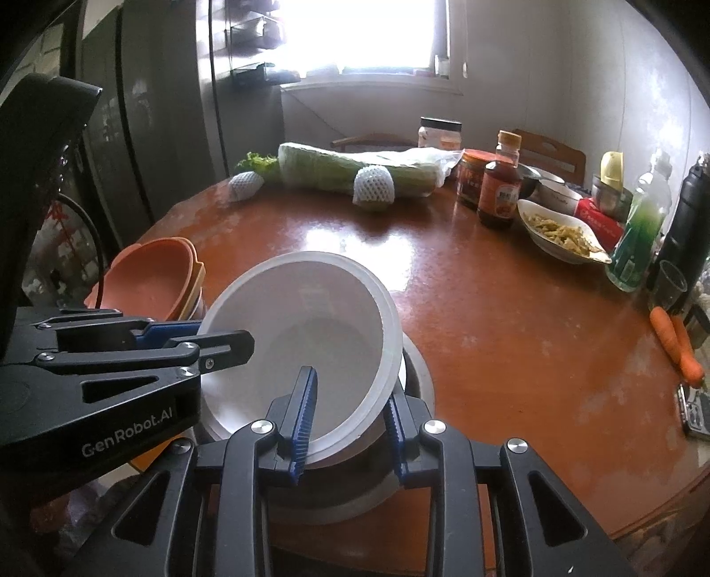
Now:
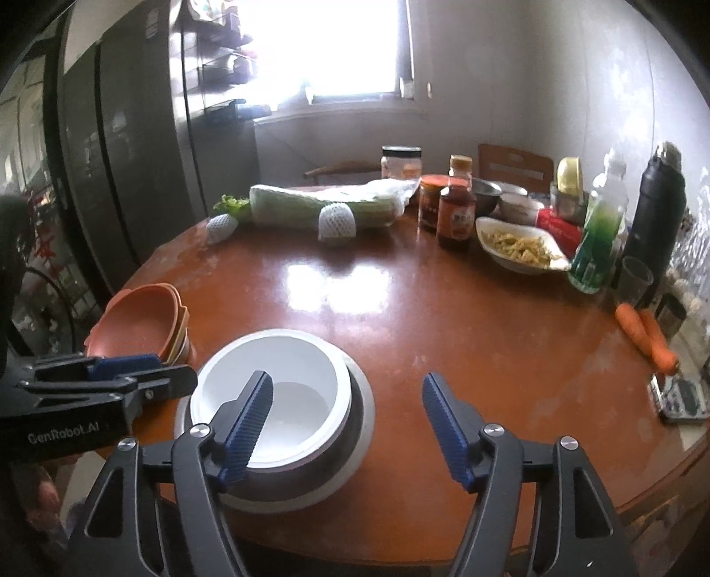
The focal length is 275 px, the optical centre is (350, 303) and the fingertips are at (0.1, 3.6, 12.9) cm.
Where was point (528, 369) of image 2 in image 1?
[574, 360]
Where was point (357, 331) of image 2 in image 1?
[397, 302]
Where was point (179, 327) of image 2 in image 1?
[192, 284]
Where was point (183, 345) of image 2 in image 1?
[196, 306]
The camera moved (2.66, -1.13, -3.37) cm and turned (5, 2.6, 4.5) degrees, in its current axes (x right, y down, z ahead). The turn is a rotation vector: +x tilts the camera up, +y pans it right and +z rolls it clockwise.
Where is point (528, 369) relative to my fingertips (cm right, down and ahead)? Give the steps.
Same point in image 1: (574, 360)
Lens distortion: too large to triangulate
Depth by eye ≈ 23.2 cm
Right of the camera ≈ 18.2 cm
Down from the camera ≈ 6.7 cm
From the fingertips = (right, down, depth) - fingertips = (18.2, 6.7, 23.2) - (0.1, 3.6, 12.9) = (18.1, 3.1, 10.3) cm
If I closed now, would that point be between the fingertips? no
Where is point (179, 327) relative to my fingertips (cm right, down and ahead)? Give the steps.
Same point in image 1: (192, 284)
Lens distortion: too large to triangulate
Depth by eye ≈ 24.9 cm
Right of the camera ≈ -18.2 cm
Down from the camera ≈ 2.5 cm
From the fingertips = (right, down, depth) - fingertips = (-18.2, 2.5, 24.9) - (0.1, 3.6, 12.9) = (-18.3, -1.1, 12.0) cm
If I closed now, would that point be between the fingertips? no
